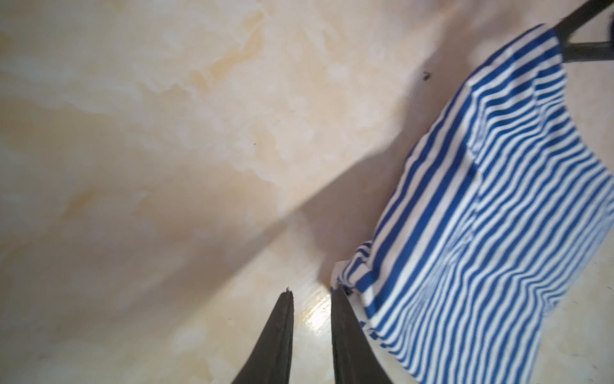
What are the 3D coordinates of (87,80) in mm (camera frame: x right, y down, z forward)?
(-111, -49, 107)

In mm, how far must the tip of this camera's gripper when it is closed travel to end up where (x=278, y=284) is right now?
45

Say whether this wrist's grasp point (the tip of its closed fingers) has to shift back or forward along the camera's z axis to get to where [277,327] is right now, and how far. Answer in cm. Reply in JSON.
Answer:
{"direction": "back", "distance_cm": 2.2}

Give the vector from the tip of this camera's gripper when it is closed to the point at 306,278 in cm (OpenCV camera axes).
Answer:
(-0.1, 0.6, 4.6)

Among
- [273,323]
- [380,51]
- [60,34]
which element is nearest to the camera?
[273,323]

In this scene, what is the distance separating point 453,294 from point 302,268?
0.393ft

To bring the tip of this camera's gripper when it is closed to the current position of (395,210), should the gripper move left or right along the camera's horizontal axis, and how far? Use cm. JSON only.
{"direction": "right", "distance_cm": 5.3}

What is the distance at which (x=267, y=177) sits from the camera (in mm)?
133

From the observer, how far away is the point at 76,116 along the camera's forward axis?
10.6 centimetres

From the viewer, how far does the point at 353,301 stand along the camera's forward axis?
0.130m

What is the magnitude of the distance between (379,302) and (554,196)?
18.7 cm

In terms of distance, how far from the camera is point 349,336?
0.222 ft

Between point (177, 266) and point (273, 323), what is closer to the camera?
point (273, 323)

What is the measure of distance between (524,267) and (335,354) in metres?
0.193

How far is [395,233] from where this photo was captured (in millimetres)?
122

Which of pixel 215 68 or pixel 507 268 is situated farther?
pixel 507 268

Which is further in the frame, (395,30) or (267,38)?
(395,30)

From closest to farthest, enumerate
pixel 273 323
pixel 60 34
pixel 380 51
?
pixel 273 323 < pixel 60 34 < pixel 380 51

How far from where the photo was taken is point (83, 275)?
0.348ft

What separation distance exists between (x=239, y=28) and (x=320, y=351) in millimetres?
198

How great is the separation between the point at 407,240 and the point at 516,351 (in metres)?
0.169

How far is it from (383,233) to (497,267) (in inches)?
4.83

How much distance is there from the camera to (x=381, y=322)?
113 mm

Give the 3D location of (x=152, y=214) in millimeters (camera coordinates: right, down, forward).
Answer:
(-84, 15, 115)

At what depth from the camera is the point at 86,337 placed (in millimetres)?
106

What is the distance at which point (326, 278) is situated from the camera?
0.144 m

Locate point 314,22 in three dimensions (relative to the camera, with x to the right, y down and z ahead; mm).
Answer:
(3, -101, 143)
